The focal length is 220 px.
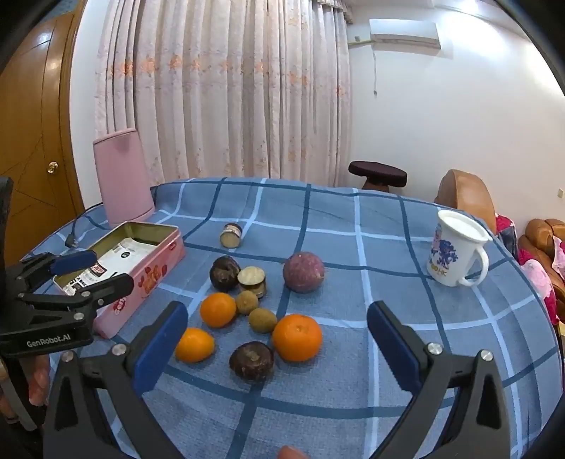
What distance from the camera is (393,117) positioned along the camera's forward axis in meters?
1.88

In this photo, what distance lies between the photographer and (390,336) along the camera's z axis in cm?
7.9

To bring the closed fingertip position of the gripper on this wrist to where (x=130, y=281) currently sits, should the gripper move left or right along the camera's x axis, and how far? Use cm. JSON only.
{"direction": "left", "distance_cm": 11.6}

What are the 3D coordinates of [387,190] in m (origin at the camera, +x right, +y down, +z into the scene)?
(1.105, -0.514, 1.896)

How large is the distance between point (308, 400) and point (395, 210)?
38.6cm

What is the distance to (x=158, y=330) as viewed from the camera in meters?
0.08

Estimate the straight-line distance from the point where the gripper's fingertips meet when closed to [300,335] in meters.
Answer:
0.07

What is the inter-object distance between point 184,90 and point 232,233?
109.6 centimetres

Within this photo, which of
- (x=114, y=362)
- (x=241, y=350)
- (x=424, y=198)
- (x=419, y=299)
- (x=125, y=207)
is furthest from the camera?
(x=424, y=198)

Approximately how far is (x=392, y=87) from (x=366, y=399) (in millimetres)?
2716

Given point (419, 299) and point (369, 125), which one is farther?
point (369, 125)

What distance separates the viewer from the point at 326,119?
189.4 centimetres

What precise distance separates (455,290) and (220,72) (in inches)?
57.83

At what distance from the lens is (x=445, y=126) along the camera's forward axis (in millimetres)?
1543

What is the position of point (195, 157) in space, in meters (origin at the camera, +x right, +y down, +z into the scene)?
(-0.477, -0.499, 1.147)

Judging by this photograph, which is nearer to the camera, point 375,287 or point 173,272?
point 375,287

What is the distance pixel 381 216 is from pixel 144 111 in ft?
3.75

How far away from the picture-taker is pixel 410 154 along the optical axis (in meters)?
1.96

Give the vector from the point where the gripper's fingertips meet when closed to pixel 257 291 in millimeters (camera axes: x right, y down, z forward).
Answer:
(-22, 22, 120)

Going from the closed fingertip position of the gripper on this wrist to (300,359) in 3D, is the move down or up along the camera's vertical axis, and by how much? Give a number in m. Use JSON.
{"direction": "down", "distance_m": 0.068}

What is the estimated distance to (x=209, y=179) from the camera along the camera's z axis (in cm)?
51.6

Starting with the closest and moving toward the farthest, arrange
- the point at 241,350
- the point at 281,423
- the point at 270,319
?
the point at 281,423 → the point at 241,350 → the point at 270,319

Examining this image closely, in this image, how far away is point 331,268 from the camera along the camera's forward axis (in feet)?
1.00

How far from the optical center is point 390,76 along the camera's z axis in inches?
64.03

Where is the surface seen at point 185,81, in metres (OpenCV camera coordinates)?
(-0.505, -0.898, 0.879)

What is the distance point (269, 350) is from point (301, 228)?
0.27m
